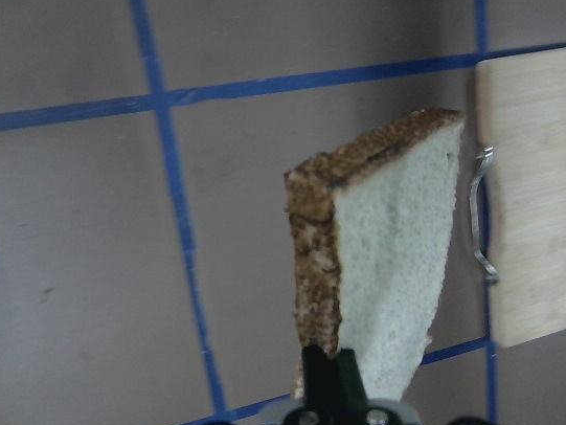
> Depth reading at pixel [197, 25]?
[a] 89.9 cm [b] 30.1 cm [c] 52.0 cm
b
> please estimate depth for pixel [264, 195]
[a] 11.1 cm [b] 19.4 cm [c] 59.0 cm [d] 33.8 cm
d
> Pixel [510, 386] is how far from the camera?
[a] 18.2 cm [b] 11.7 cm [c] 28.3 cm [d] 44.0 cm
d
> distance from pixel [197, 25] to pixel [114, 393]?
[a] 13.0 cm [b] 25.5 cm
b
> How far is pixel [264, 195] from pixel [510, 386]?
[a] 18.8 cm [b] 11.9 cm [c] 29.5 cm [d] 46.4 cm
c
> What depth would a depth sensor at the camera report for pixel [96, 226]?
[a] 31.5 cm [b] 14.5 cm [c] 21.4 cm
a
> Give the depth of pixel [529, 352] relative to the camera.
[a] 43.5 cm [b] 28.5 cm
a
